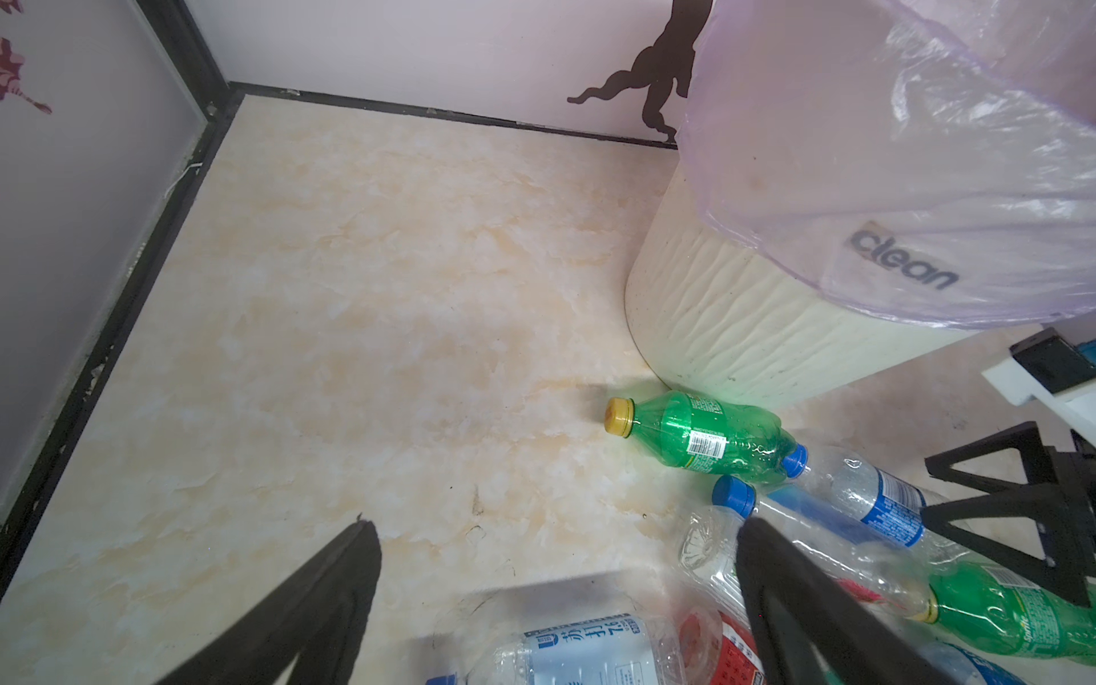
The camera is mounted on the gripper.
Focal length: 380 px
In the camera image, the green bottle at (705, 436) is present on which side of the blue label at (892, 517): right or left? left
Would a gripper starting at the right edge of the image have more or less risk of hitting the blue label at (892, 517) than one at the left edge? more
